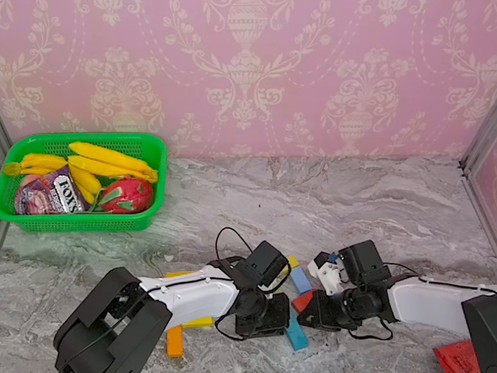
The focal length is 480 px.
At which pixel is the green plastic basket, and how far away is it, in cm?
(47, 182), 107.2 cm
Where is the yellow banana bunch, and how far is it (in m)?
(85, 163), 1.104 m
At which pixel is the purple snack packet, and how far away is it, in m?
(56, 192), 1.071 m
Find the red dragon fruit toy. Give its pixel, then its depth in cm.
(118, 196), 105.3 cm
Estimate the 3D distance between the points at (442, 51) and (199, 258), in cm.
68.2
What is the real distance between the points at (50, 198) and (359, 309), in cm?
69.7
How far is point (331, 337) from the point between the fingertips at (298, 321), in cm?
7.0
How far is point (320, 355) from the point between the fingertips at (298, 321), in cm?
7.8
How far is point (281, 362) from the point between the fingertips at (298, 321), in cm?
9.2
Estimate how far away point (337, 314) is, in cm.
84.8
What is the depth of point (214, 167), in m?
1.22
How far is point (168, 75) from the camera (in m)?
1.06
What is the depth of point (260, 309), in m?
0.82
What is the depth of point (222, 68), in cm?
103.9
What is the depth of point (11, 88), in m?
1.09
